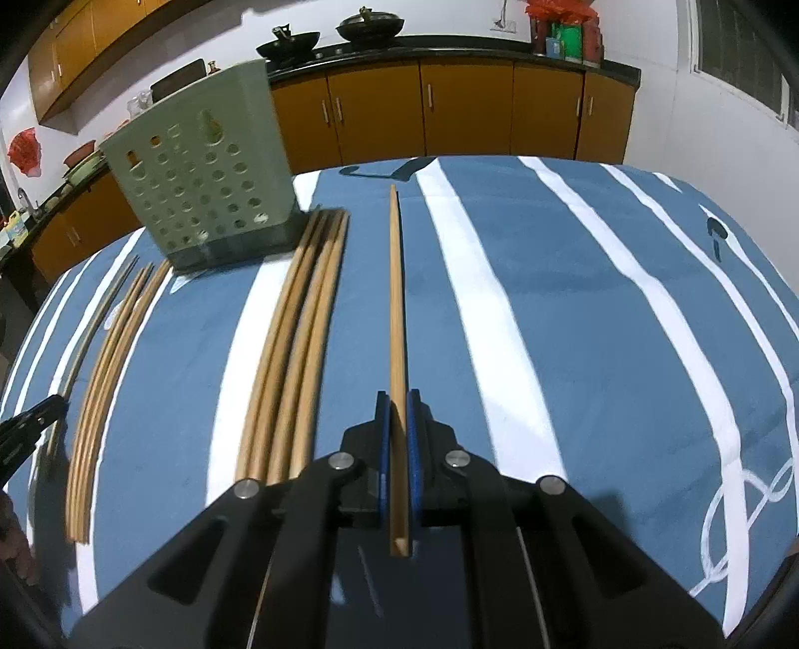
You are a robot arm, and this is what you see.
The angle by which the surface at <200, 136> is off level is 85 deg.
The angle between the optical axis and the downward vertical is 39 deg.
